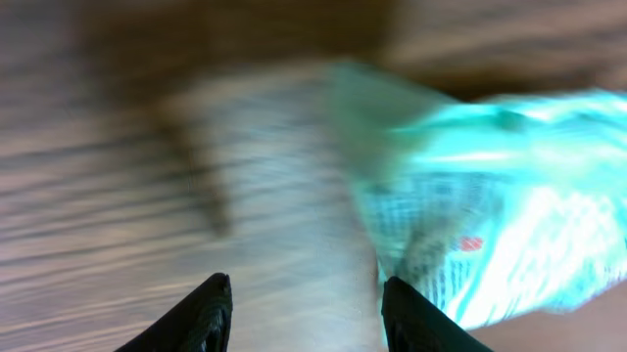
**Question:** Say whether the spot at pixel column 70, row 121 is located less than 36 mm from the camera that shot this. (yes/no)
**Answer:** no

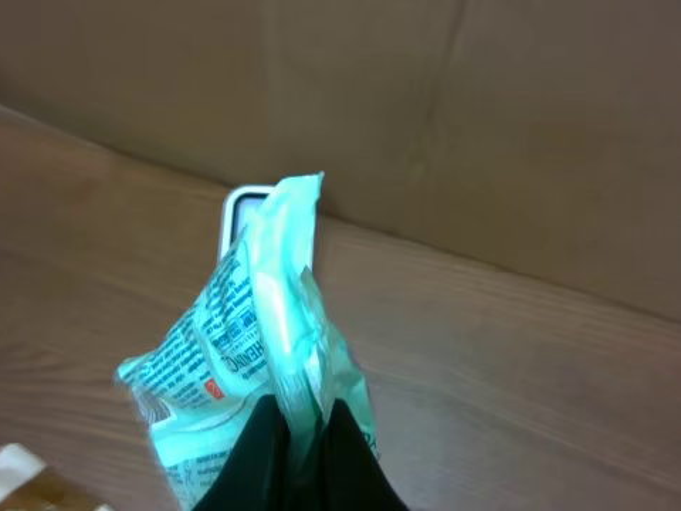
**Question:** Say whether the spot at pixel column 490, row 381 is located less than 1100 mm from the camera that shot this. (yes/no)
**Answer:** yes

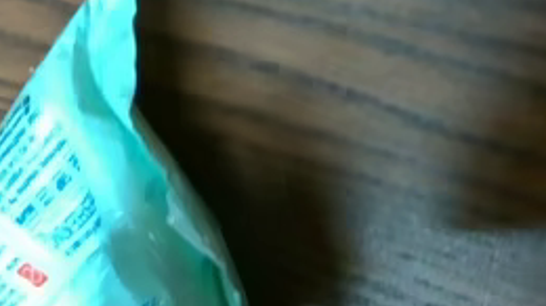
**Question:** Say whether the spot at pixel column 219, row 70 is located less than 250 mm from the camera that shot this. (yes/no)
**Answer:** yes

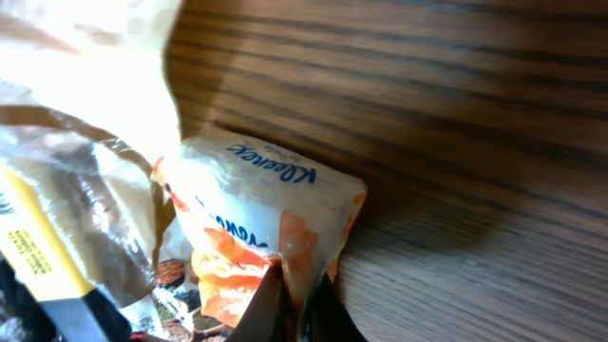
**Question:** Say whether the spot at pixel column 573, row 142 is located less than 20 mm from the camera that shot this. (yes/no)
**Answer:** no

